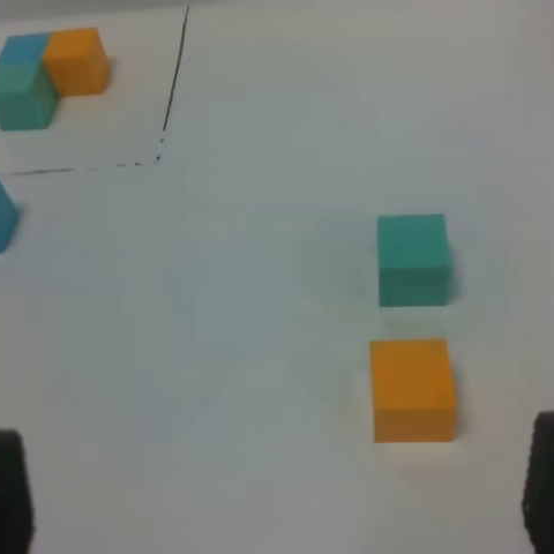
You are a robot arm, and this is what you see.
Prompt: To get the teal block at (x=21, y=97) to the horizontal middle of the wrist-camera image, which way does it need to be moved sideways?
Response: right

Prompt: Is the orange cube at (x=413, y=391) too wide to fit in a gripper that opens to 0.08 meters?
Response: nope

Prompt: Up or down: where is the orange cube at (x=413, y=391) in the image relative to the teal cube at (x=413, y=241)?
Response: down

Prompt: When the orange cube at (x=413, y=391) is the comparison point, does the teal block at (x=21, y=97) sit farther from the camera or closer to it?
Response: farther

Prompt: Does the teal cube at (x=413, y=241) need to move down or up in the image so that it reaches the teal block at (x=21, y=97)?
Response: up

